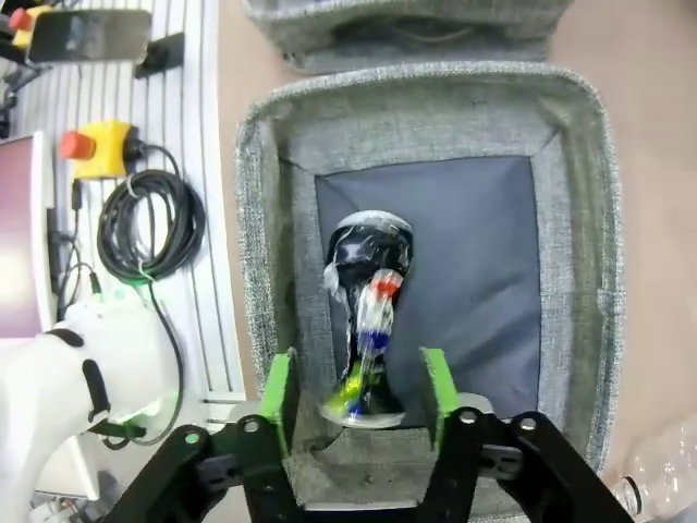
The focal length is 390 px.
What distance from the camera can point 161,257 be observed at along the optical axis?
17.21 inches

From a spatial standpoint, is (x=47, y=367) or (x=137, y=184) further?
(x=137, y=184)

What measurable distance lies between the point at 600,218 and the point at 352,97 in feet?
0.578

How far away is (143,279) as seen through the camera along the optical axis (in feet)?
1.471

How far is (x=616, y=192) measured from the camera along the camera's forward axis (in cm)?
18.5

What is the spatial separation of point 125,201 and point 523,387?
1.657ft

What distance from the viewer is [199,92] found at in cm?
45.5

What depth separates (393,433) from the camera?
0.293m

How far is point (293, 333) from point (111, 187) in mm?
396

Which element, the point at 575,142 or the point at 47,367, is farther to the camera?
the point at 47,367

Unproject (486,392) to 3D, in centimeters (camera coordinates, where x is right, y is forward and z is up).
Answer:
(10.6, 28.5, -9.5)

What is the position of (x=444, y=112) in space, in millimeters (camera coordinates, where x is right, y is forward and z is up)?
(67, 258, 111)

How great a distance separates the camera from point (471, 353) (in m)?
0.284

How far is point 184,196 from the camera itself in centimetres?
44.6

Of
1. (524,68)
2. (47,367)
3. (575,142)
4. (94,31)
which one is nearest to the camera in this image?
(524,68)

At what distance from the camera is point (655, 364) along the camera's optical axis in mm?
269

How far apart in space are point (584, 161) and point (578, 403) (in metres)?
0.174

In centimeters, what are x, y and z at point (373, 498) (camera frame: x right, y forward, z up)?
(1.7, 25.4, -16.6)

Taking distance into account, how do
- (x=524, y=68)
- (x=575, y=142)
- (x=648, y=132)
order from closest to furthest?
(x=524, y=68)
(x=575, y=142)
(x=648, y=132)

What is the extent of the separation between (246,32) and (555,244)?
313 millimetres

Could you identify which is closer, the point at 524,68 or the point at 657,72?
the point at 524,68

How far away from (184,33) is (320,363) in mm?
482

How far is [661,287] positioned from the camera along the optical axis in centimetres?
26.3
